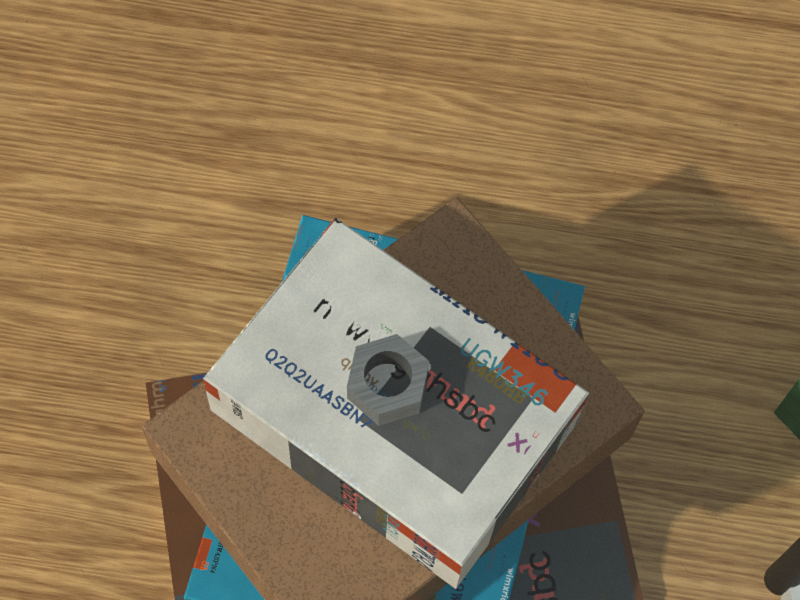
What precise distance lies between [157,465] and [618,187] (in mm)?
242

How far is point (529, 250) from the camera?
0.790 meters

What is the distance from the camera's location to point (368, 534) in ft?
2.086

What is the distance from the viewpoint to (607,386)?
2.160ft

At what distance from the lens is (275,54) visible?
0.822m

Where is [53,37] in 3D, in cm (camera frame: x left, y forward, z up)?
(16.1, 82.3, 12.2)

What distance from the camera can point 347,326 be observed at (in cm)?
62.3

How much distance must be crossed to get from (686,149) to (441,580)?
10.31 inches

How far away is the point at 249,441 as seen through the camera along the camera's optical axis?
2.123 ft

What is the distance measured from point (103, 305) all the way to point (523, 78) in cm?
21.9

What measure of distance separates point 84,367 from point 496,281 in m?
0.200

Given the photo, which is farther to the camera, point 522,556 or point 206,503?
point 522,556

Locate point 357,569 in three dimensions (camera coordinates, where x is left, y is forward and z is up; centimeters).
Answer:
(1.5, 63.1, -9.6)

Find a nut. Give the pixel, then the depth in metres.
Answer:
(387, 355), 0.610 metres

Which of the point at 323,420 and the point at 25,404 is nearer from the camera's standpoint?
the point at 323,420

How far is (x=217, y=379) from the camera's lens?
0.615 metres

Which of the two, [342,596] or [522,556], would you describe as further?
[522,556]

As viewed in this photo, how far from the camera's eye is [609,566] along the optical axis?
0.729m
